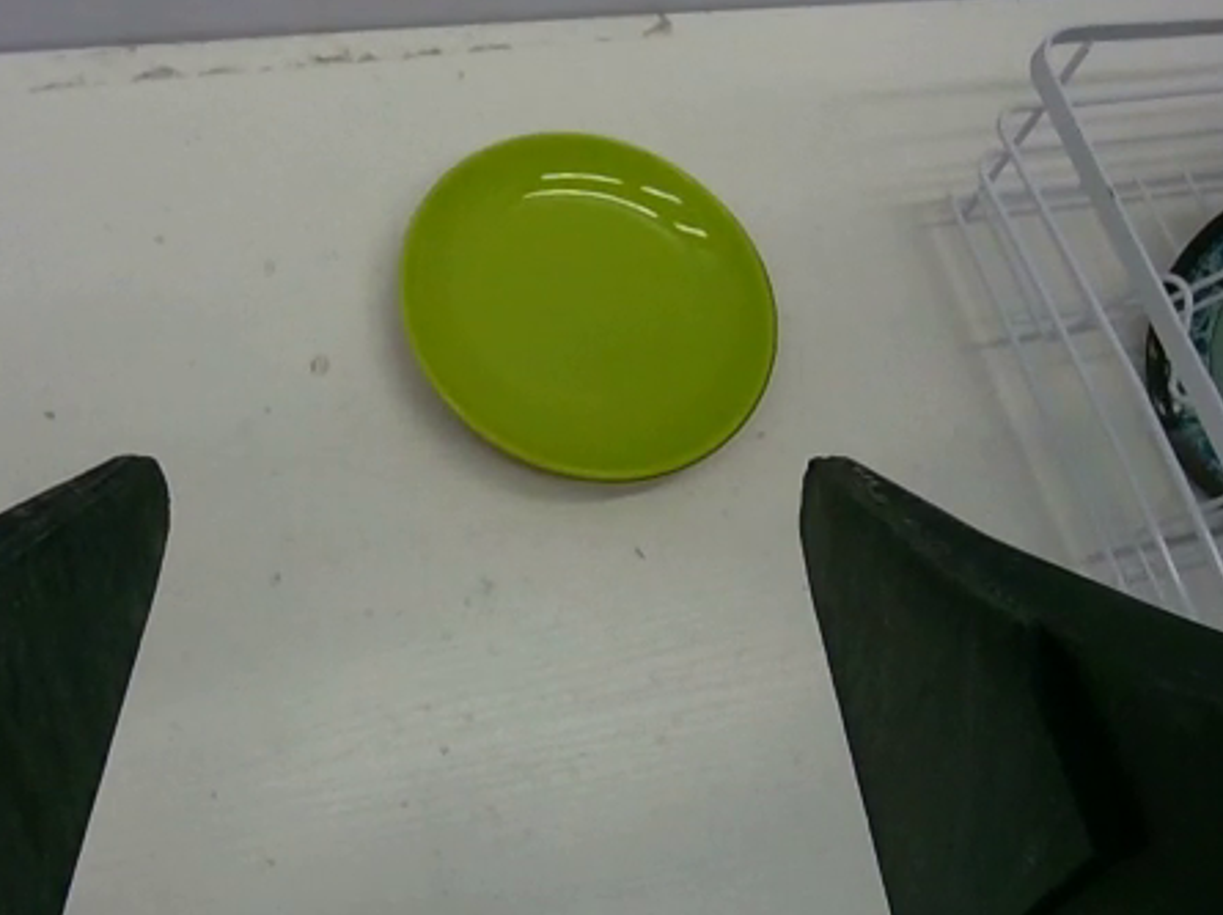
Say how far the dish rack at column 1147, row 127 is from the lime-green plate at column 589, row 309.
33.1 centimeters
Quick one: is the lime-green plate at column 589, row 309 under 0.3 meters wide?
yes
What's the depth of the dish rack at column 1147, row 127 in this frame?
54.5 centimeters
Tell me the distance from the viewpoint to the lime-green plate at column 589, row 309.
43.0 centimeters
